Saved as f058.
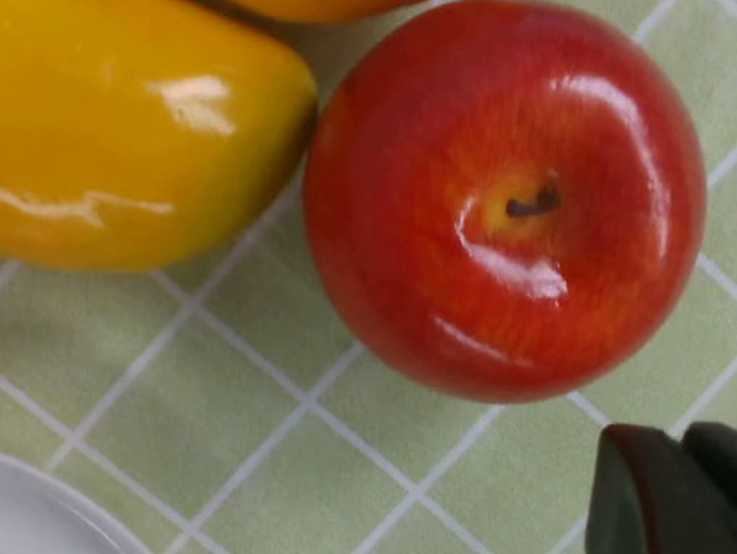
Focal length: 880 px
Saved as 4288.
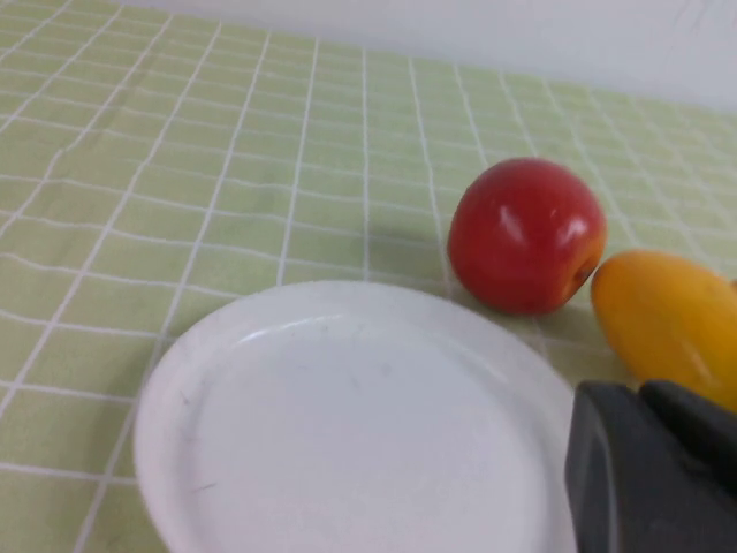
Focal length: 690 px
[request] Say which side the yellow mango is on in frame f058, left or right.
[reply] left
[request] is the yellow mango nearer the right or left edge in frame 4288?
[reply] right
